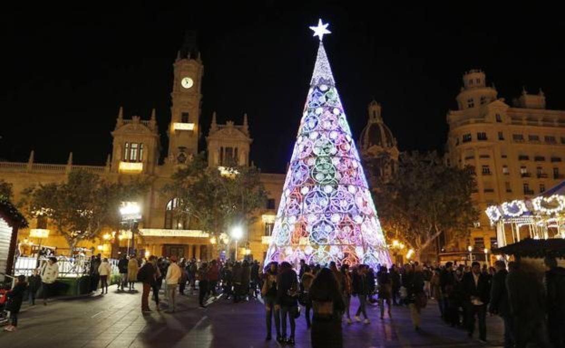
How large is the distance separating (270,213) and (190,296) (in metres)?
27.0

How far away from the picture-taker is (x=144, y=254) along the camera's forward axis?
39.3 meters

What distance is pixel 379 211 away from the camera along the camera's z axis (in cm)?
3434

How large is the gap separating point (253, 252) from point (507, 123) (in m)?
37.5

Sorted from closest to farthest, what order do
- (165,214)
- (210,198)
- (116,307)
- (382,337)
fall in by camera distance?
(382,337) → (116,307) → (210,198) → (165,214)

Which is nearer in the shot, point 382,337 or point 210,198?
point 382,337

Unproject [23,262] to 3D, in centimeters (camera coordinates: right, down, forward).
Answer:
(-1054, 362, 1662)

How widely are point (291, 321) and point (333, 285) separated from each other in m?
3.35

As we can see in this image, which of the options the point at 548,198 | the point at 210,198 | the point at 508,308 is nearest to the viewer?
the point at 508,308

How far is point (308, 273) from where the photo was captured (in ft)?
30.9

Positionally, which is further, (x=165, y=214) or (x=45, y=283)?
(x=165, y=214)

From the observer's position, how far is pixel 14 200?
43.2 m

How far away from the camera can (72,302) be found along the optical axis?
14.8 m

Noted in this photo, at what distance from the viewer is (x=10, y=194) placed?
37094 mm

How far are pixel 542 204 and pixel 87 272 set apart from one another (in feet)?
72.9

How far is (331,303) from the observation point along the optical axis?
531 cm

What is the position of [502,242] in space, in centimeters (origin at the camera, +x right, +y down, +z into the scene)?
(1300, 402, 2409)

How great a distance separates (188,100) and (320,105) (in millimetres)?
34568

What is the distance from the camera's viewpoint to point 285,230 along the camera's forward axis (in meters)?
17.0

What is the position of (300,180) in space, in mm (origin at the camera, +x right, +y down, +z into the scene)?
(767, 274, 17062)

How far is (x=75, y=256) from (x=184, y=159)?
23.9 m

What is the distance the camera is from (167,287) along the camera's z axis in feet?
42.2

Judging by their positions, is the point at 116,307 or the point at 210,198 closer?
the point at 116,307
